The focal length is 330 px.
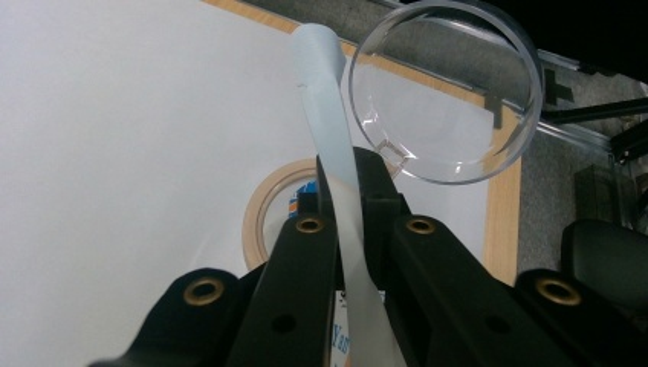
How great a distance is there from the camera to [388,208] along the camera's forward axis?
0.09 meters

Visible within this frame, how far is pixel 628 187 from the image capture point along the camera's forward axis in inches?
47.03

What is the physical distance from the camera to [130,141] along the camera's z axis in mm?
262

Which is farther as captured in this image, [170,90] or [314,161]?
[170,90]

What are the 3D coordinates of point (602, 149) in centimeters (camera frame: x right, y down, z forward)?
(109.0, -13.6, 128.5)

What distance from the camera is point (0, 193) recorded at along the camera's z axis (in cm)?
22.9

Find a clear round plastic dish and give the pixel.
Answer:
[447,92]

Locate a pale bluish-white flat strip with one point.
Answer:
[324, 98]

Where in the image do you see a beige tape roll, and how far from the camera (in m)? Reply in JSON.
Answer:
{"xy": [263, 213], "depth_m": 0.162}

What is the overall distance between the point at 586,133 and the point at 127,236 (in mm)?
1588

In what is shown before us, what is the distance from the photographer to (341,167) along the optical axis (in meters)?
0.09

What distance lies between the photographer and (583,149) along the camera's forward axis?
50.96 inches

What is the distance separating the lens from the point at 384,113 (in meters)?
0.16

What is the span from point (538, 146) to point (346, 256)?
4.704ft

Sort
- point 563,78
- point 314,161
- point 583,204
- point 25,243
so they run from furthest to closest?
point 563,78
point 583,204
point 25,243
point 314,161

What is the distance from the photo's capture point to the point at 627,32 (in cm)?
109.8

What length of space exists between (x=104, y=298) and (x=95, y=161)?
10.3 cm

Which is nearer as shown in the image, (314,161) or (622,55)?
(314,161)

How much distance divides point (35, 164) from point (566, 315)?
1.036 feet

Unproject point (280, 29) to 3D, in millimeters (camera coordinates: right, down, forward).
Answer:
(-45, -161, 346)
